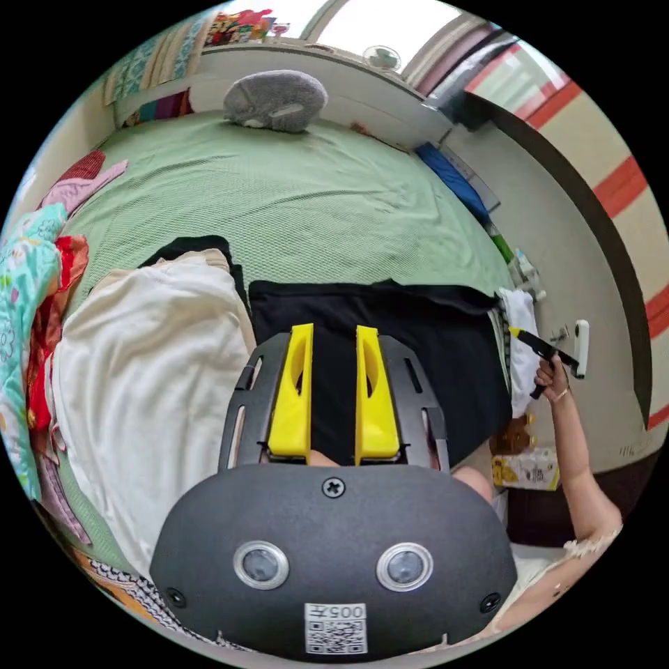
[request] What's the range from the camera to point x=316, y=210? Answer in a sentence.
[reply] The z-distance from the camera to point x=316, y=210 is 44.5 centimeters.
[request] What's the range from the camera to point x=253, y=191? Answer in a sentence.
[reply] The distance between the lens and point x=253, y=191 is 39.4 centimeters.
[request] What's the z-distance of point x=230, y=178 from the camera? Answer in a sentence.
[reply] In camera coordinates, point x=230, y=178 has a depth of 38.7 centimeters.
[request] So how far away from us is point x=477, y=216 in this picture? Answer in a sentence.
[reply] From the lens, point x=477, y=216 is about 104.4 centimeters away.
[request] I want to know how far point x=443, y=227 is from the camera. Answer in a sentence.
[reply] Relative to the camera, point x=443, y=227 sits at a depth of 69.8 centimeters.
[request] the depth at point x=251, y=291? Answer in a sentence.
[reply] Point x=251, y=291 sits 31.5 centimeters from the camera.
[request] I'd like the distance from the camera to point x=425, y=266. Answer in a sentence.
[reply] The image puts point x=425, y=266 at a depth of 53.5 centimeters.
